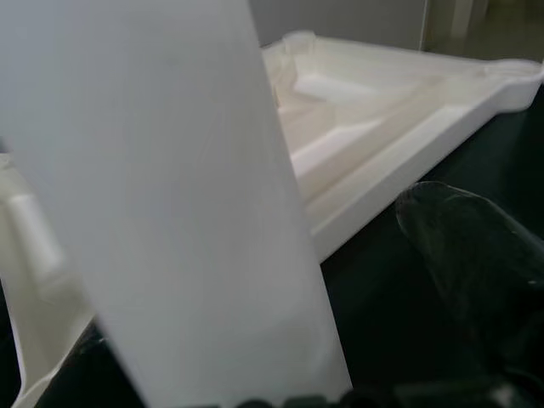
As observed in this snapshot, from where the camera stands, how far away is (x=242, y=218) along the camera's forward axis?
0.06 meters

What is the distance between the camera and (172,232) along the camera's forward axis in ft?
0.20

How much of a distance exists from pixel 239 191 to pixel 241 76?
2.1 centimetres

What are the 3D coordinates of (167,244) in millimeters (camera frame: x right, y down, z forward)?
(-18, 8, 60)

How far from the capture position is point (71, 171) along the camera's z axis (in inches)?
3.09

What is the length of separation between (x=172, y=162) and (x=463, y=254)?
63 mm

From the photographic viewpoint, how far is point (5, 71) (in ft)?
0.15

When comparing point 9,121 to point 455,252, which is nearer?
point 9,121

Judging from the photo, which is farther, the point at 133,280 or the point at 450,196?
the point at 450,196

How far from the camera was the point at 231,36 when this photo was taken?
0.203 ft

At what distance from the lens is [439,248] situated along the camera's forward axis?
79mm

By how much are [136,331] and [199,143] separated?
0.03 metres

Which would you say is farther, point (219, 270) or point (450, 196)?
point (450, 196)

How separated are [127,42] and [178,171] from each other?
2.2 centimetres

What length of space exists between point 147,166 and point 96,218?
29mm

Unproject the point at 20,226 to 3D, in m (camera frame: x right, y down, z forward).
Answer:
(-0.160, 0.017, 0.217)

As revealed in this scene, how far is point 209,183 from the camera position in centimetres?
6.1

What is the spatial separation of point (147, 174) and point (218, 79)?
0.02 m

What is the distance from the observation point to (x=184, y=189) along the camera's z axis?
62 millimetres

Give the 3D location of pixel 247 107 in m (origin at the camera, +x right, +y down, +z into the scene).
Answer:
(-0.005, -0.017, 0.064)

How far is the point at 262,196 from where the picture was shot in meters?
0.07
